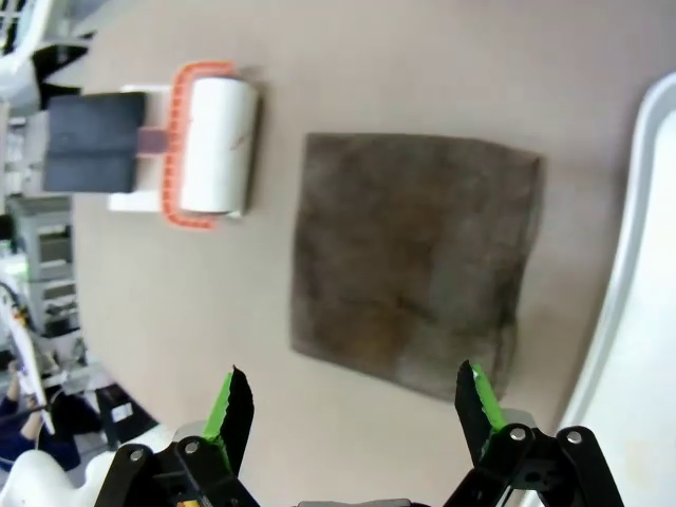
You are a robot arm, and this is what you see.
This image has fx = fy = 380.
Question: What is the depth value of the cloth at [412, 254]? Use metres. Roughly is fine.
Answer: Close to 0.23 m.

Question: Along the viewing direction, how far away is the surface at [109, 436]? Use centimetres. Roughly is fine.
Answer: About 164 cm.

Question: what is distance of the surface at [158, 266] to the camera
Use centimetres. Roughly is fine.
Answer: Maybe 42 cm.

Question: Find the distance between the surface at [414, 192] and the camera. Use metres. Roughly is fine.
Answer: It's 0.23 m away.

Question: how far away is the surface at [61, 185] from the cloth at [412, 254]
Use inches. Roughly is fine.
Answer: My estimate is 11 in.

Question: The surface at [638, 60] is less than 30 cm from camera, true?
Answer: Yes

